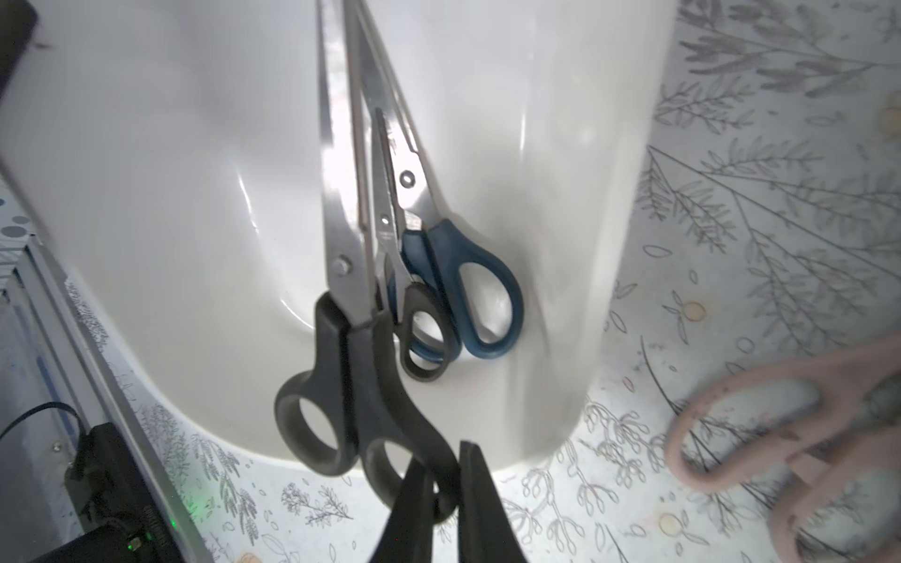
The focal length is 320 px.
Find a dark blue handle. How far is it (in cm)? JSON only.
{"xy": [452, 251], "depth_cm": 13.9}
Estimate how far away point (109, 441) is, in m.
0.263
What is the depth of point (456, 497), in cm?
8.4
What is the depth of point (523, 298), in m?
0.146
